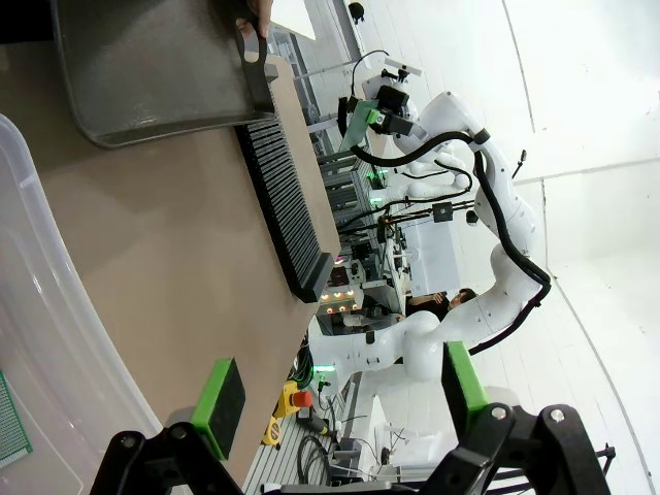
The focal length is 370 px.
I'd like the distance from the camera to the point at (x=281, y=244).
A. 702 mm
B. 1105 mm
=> A
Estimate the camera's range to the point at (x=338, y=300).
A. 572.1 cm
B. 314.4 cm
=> B
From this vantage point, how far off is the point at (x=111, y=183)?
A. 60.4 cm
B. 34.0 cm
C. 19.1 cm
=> B
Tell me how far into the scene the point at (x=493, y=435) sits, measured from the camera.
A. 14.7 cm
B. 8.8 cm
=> B
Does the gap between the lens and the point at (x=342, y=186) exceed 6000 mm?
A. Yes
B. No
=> B
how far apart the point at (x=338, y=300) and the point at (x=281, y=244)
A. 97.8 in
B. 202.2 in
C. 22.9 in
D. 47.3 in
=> A
